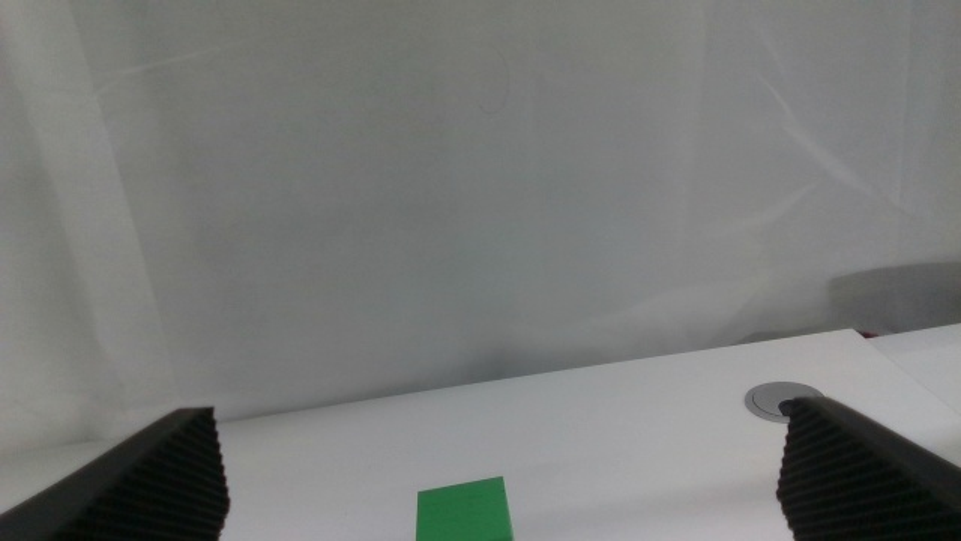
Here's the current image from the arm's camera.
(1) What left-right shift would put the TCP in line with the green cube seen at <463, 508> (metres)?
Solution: From here, 0.015 metres to the left.
